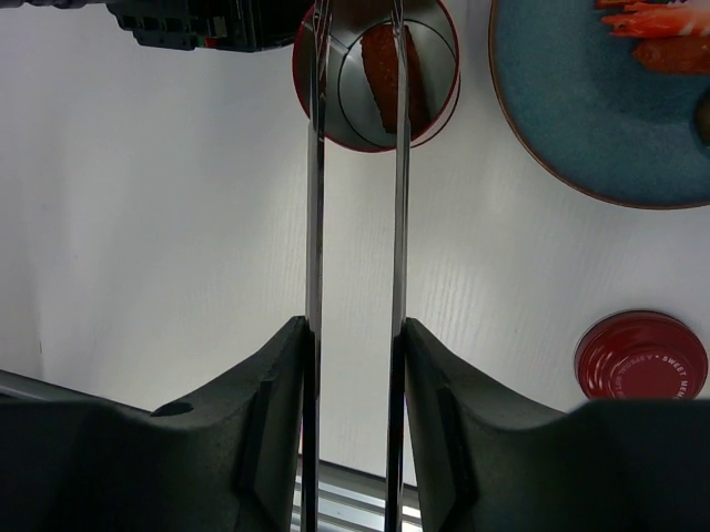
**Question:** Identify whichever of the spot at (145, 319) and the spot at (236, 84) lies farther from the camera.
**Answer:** spot at (145, 319)

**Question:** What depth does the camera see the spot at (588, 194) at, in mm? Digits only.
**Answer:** 272

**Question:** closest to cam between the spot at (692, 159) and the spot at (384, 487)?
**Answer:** spot at (692, 159)

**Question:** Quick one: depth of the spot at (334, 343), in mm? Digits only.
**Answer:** 376

